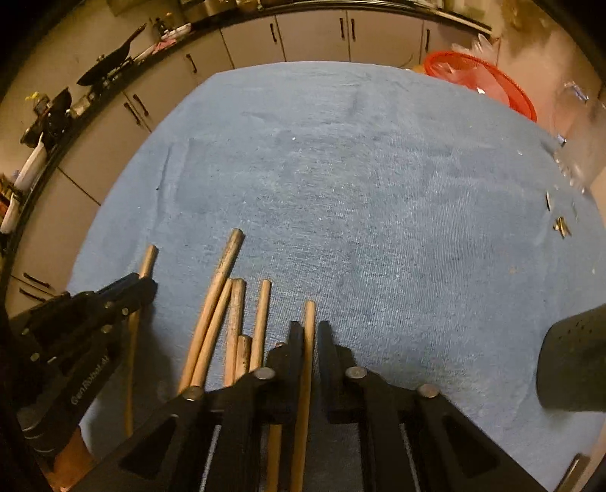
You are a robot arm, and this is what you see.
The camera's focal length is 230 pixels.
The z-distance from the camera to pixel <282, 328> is 4.8 inches.
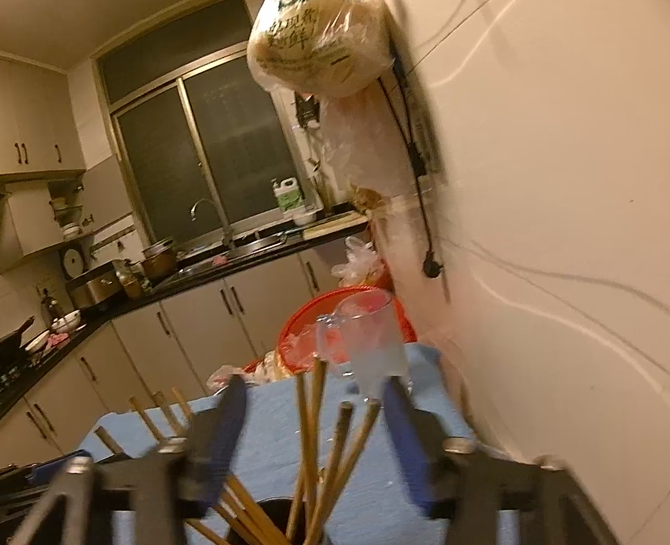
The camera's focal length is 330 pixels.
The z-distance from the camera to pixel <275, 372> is 34.2 inches.
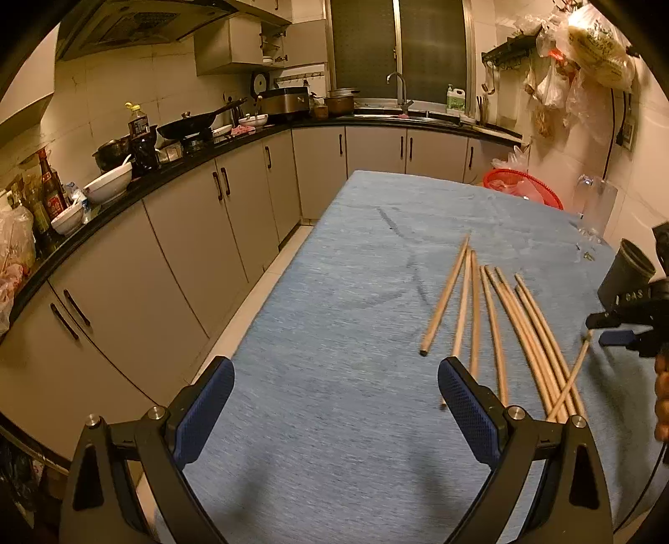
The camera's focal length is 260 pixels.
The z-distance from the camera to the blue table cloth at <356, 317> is 9.3 inches.
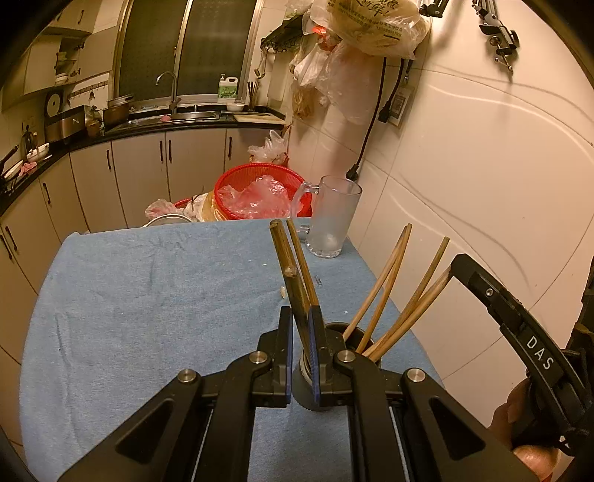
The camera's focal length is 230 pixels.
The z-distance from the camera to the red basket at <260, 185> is 26.5 inches.
